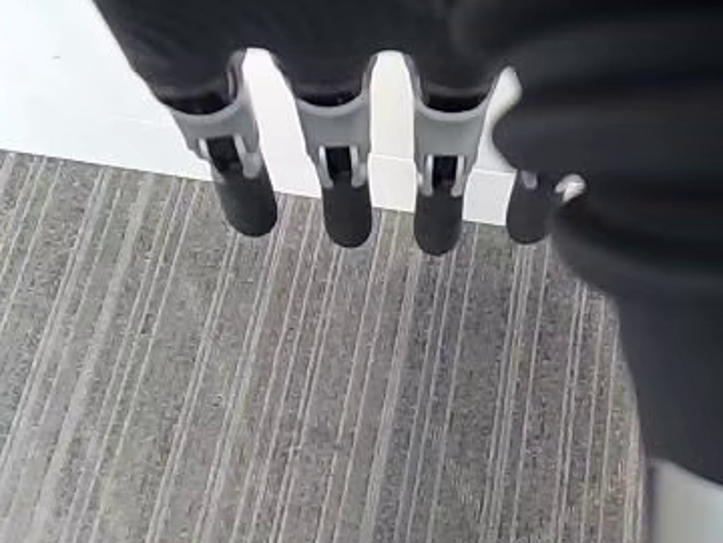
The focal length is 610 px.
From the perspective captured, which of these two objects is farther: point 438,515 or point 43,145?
point 43,145

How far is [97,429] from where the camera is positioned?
0.66 m

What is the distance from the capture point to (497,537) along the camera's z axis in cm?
57.3

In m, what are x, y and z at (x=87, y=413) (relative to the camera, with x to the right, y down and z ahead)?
(-0.285, 0.150, 0.670)

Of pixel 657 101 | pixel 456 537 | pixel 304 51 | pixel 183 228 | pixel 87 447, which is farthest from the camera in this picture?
pixel 183 228

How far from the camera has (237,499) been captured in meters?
0.62

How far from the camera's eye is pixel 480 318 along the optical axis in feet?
2.17

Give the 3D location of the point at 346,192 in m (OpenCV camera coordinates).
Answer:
(-0.004, -0.024, 0.189)

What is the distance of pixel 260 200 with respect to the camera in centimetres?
16.8

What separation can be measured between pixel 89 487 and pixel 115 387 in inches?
4.09

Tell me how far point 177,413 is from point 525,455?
1.205 ft

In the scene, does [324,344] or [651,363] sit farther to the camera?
[324,344]

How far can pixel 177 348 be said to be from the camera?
2.261 feet

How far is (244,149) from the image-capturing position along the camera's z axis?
14.6cm

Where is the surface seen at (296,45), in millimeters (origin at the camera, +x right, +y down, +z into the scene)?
(-9, -32, 90)

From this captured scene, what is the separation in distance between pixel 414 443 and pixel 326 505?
0.354ft

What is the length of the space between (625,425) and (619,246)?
2.005ft

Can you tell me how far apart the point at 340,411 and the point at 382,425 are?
47 millimetres

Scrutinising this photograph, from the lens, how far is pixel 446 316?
2.194ft

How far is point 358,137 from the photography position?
0.557 ft

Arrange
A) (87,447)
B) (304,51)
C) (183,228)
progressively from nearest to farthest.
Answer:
(304,51) → (87,447) → (183,228)

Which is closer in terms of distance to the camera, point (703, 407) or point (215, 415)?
point (703, 407)

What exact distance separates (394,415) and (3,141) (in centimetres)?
60.0
